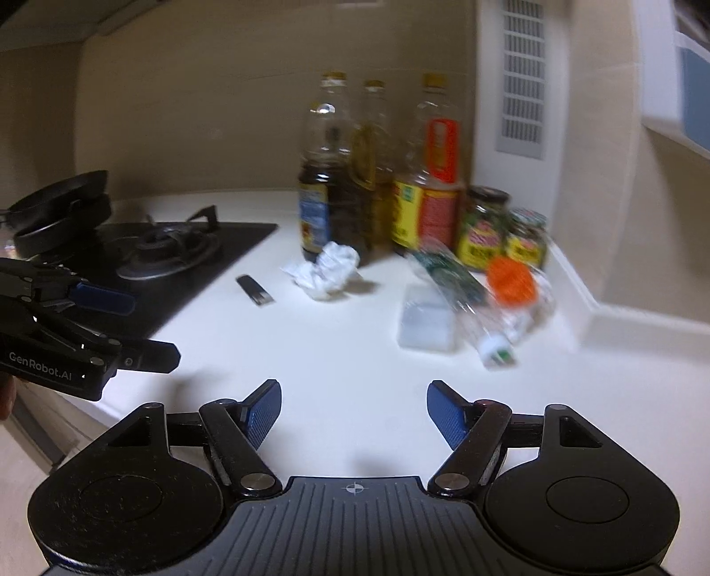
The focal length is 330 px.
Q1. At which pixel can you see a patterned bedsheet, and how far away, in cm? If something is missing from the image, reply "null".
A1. null

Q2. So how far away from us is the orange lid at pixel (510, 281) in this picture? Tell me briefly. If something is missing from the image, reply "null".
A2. About 33.3 centimeters from the camera.

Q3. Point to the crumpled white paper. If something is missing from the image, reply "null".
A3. (329, 270)

